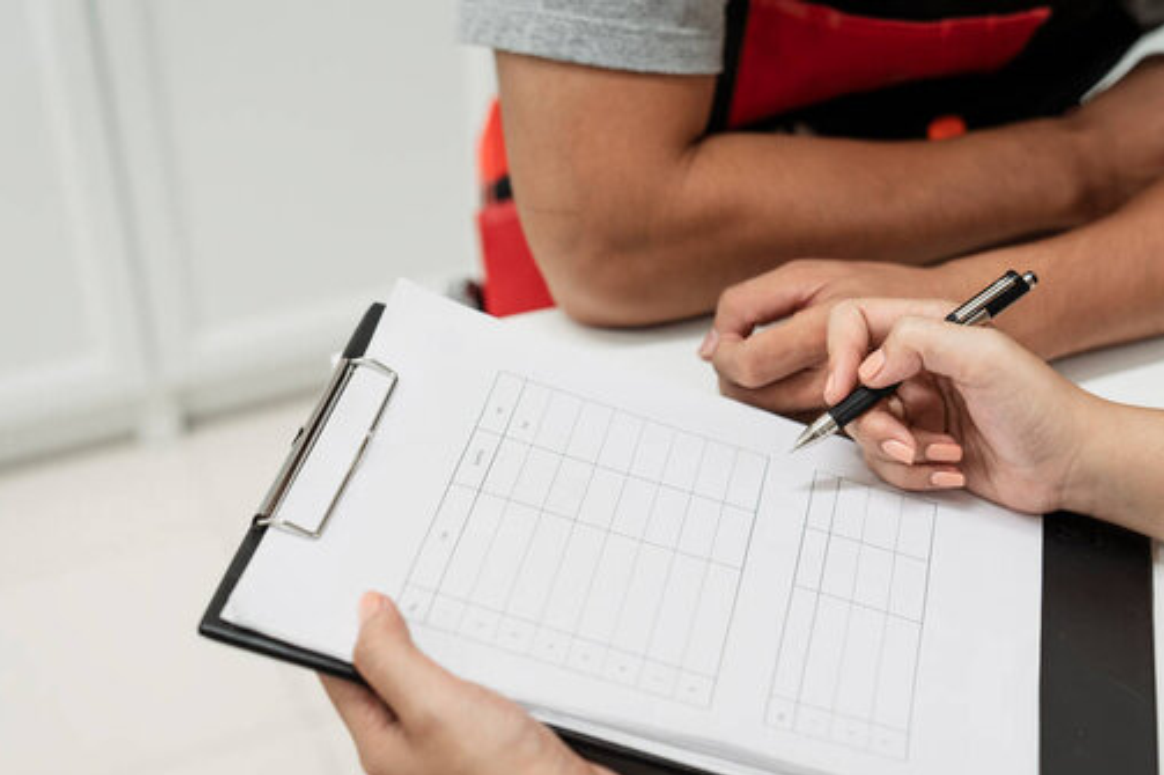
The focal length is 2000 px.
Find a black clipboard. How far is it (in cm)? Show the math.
Pixel: (1074, 695)
Edge pixels: (234, 556), (1151, 736)
Size in the image = √((1151 − 234)² + (736 − 556)²) = 934 px
Actual size ≈ 30.3 cm
Depth = focal length × actual size ÷ size in the image = 2000 × 30.3 ÷ 934 = 64.9 cm
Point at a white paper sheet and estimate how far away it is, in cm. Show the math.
Pixel: (683, 581)
Edge pixels: (329, 443), (1037, 713)
Size in the image = √((1037 − 329)² + (713 − 443)²) = 758 px
Actual size ≈ 24.7 cm
Depth = focal length × actual size ÷ size in the image = 2000 × 24.7 ÷ 758 = 65.2 cm
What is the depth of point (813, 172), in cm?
82.0
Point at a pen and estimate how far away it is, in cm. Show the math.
Pixel: (959, 315)
Edge pixels: (792, 452), (1033, 274)
Size in the image = √((1033 − 792)² + (452 − 274)²) = 300 px
Actual size ≈ 10.7 cm
Depth = focal length × actual size ÷ size in the image = 2000 × 10.7 ÷ 300 = 71.3 cm
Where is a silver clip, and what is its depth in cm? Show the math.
Pixel: (311, 440)
Edge pixels: (278, 528), (371, 359)
Size in the image = √((371 − 278)² + (528 − 359)²) = 193 px
Actual size ≈ 6.3 cm
Depth = focal length × actual size ÷ size in the image = 2000 × 6.3 ÷ 193 = 65.3 cm
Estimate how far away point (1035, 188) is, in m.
0.850
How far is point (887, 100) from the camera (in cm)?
93.2
